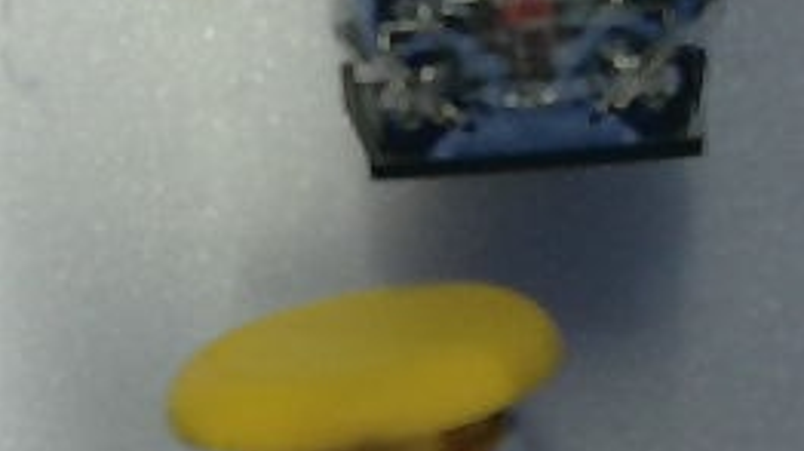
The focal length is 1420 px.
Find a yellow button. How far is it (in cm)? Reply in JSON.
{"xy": [372, 369], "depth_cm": 13.5}
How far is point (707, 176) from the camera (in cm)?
16.8
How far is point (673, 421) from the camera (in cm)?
17.1
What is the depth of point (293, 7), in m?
0.170
